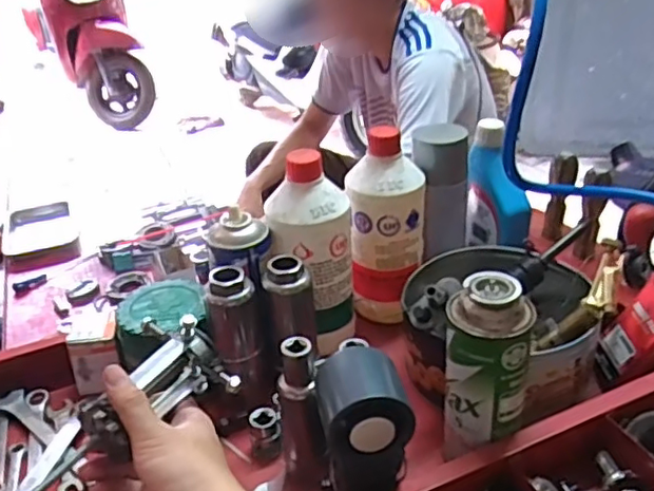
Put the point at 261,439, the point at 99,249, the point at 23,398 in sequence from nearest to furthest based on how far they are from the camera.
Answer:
the point at 261,439 < the point at 23,398 < the point at 99,249

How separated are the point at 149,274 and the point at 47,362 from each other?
1175 mm

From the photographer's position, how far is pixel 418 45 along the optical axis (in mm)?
1365

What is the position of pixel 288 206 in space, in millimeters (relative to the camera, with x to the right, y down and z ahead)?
(-39, -39, 650)

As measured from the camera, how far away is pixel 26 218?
2.330 metres

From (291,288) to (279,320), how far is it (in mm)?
38

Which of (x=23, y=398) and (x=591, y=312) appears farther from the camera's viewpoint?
(x=23, y=398)

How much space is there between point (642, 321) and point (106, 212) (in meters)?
1.973

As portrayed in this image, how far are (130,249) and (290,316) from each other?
149.9cm

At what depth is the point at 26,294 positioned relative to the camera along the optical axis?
188.1cm

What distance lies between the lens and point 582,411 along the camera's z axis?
0.549 m

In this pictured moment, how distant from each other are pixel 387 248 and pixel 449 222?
0.311ft

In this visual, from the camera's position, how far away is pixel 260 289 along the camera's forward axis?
2.042 feet

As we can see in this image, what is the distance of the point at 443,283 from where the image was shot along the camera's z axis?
58.4 cm

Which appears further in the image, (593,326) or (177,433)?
(593,326)

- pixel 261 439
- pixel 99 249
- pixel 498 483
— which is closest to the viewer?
pixel 498 483

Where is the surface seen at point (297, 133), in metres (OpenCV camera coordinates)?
(-0.076, -0.293, 1.692)

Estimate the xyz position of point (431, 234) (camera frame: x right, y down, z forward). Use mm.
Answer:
(122, -12, 753)

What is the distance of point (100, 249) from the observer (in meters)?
2.037

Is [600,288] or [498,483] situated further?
[600,288]

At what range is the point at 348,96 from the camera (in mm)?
1690

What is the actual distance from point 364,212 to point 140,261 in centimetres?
134.5

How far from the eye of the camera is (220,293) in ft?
1.985
